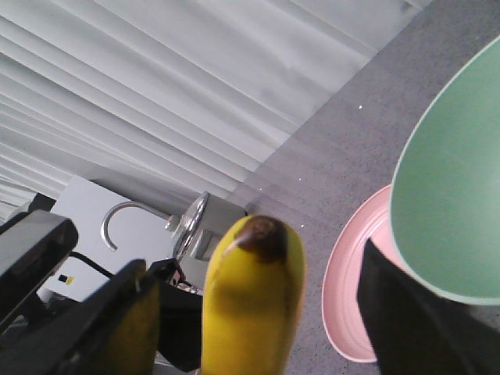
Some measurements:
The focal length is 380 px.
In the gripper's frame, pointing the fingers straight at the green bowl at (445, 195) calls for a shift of 15.3 centimetres right and 5.0 centimetres down.
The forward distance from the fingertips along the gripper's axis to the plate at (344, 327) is 24.6 centimetres.
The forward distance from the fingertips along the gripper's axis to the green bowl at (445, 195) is 18.8 centimetres.
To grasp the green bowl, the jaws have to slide right.
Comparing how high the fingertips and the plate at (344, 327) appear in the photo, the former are higher.
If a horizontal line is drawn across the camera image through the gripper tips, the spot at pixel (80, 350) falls below it.
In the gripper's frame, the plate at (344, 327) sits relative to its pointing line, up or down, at 23.4 centimetres down.
